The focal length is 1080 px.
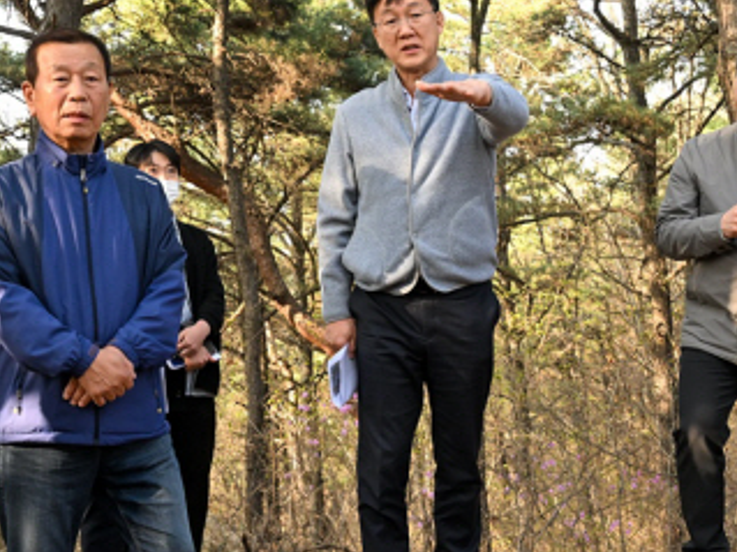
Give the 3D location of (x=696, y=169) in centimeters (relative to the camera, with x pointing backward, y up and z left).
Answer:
(-453, 45, -139)

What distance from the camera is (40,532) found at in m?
3.17

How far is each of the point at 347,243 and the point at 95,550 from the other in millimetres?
2020

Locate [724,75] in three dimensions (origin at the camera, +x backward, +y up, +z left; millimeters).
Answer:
(-6125, 1148, -2036)

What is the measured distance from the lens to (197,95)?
12393 millimetres

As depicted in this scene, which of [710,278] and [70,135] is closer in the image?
[70,135]

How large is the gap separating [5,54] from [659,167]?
860 centimetres

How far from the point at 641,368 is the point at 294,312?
3.72m

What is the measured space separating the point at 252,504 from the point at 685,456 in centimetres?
528

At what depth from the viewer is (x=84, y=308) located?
10.9 feet

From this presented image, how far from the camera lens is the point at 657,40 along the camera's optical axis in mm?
15855

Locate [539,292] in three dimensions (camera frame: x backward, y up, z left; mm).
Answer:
(-12204, -186, -1952)

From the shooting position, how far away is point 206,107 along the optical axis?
41.3 feet

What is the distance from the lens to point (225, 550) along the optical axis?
249 inches

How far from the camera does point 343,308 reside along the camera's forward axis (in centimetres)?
406

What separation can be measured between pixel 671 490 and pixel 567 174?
6.33 m

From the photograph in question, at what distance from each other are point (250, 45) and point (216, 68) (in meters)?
0.66

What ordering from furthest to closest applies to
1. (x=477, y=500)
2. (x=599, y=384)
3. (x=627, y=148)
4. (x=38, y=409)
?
(x=627, y=148), (x=599, y=384), (x=477, y=500), (x=38, y=409)

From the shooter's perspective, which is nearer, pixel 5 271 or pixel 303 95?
pixel 5 271

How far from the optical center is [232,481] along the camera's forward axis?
13510 millimetres

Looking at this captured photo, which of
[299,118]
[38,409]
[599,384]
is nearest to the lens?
[38,409]

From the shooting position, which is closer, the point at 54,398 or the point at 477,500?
the point at 54,398

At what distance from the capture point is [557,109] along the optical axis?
1283 cm
